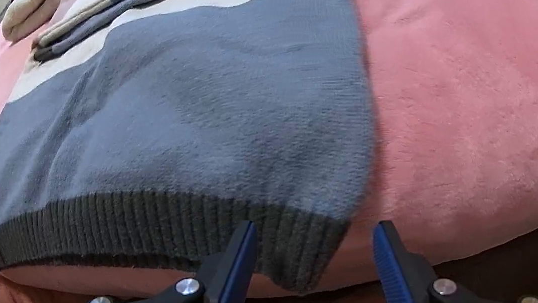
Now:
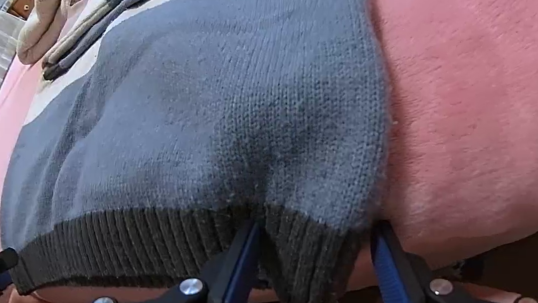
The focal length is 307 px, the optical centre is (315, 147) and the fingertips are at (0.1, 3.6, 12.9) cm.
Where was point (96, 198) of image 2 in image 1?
[104, 180]
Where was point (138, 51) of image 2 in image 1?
[153, 53]
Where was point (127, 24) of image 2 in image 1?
[138, 24]
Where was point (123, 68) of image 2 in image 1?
[134, 65]
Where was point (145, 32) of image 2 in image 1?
[161, 37]
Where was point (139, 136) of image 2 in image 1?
[156, 129]
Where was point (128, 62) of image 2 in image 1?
[140, 60]
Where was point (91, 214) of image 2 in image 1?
[96, 195]
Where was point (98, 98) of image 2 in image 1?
[100, 89]
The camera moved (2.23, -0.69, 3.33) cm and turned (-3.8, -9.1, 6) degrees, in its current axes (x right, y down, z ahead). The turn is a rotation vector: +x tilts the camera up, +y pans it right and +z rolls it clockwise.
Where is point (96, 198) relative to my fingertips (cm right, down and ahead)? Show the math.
In image 1: (104, 180)
Lens distortion: too large to triangulate
Depth ≈ 13.7 cm
Right of the camera ≈ -12.2 cm
Down from the camera ≈ 2.8 cm
From the fingertips = (right, down, depth) - fingertips = (-12.2, 2.8, 13.7) - (0.1, 3.6, 12.9) = (-12.3, -0.8, 0.8) cm
Between the fingers? no
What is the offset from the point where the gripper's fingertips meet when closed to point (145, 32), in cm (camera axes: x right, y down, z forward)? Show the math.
In image 1: (161, 37)
Lens distortion: too large to triangulate
Depth ≈ 16.8 cm
Right of the camera ≈ -11.2 cm
Down from the camera ≈ -7.5 cm
From the fingertips = (right, down, depth) - fingertips = (-11.2, -7.5, 16.8) - (0.1, 3.6, 12.9) = (-11.3, -11.1, 3.9) cm
Between the fingers? no
